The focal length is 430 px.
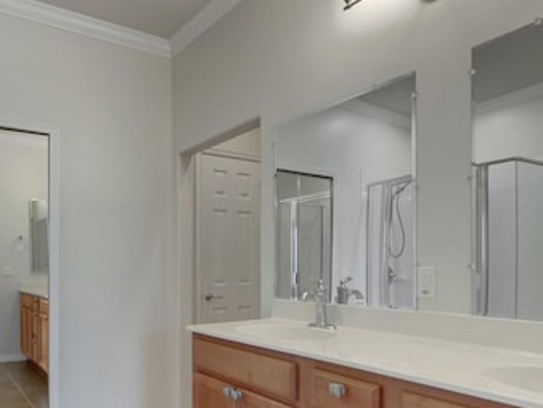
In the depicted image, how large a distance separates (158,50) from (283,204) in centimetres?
170

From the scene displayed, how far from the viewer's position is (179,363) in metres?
2.98

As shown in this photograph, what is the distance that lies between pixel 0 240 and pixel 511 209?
263 cm

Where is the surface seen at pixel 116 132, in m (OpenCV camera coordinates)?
(-1.11, -0.50, 2.92)

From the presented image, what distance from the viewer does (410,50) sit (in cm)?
189

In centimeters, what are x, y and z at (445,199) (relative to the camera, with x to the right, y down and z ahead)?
(59, 0, 172)

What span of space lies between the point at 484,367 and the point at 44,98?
8.77 feet

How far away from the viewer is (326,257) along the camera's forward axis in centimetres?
213

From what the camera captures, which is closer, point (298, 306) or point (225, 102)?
point (298, 306)

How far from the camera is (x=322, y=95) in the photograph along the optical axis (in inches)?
86.1

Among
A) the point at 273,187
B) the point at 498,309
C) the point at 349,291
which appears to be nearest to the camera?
the point at 498,309

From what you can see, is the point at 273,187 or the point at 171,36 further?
the point at 171,36

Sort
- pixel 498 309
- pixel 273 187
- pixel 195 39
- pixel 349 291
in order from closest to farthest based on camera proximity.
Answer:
pixel 498 309 → pixel 349 291 → pixel 273 187 → pixel 195 39

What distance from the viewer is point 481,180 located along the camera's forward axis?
165 centimetres

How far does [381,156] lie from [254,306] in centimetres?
195

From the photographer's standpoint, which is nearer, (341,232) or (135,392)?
(341,232)

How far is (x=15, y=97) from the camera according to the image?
2.46m

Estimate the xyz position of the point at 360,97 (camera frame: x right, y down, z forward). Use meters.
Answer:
(0.35, -0.44, 2.04)

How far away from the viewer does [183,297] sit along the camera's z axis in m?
3.03

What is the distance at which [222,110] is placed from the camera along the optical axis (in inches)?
109

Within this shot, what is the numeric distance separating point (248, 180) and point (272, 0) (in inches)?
57.8

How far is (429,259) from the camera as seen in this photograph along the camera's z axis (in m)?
1.74

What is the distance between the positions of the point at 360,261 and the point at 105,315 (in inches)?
69.0
